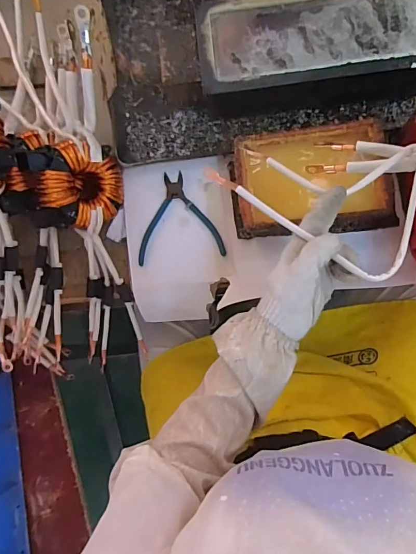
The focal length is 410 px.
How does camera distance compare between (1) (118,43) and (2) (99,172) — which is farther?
(1) (118,43)

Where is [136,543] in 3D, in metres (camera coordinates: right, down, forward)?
(-0.043, 0.167, 0.262)

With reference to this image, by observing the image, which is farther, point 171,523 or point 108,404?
point 108,404

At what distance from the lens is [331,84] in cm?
58.1

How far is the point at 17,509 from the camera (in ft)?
2.307

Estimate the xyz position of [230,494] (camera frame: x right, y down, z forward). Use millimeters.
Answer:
(16, 141, 265)

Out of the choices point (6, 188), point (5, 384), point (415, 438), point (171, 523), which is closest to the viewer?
point (171, 523)

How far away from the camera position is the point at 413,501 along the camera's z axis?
0.255 metres

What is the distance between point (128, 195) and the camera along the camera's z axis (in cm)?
63.0

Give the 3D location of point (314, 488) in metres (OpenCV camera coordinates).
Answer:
(0.073, 0.143, 0.269)

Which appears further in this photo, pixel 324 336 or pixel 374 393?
pixel 324 336

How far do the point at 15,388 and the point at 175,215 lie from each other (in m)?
0.422

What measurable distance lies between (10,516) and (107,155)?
589 millimetres

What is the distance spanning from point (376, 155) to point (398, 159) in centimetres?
4.9

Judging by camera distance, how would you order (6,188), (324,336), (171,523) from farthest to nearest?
(324,336), (6,188), (171,523)

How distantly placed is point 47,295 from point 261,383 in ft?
1.202

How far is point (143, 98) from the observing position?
65.0 cm

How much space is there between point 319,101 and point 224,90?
0.156m

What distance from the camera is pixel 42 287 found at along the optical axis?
607mm

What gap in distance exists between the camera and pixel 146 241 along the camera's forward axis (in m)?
0.612

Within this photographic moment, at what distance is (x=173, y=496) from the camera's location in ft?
1.079

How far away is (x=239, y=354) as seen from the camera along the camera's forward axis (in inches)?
15.25

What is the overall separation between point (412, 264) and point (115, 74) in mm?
520
